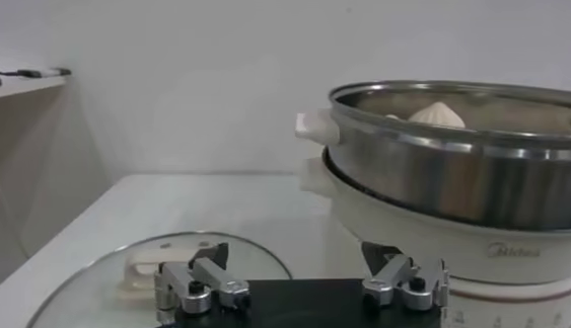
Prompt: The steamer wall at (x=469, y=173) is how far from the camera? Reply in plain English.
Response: In camera coordinates, the steamer wall at (x=469, y=173) has a depth of 24.8 centimeters.

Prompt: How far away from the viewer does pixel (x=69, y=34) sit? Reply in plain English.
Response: Relative to the camera, pixel (x=69, y=34) sits at a depth of 63.5 centimeters.

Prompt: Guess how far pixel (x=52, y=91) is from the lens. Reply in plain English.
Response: The distance between the camera and pixel (x=52, y=91) comes out to 67.1 centimeters.

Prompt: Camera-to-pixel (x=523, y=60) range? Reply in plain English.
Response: The scene depth at pixel (x=523, y=60) is 63.7 centimeters.

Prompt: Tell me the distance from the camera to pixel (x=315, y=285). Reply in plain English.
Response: The scene depth at pixel (x=315, y=285) is 17.1 centimeters.

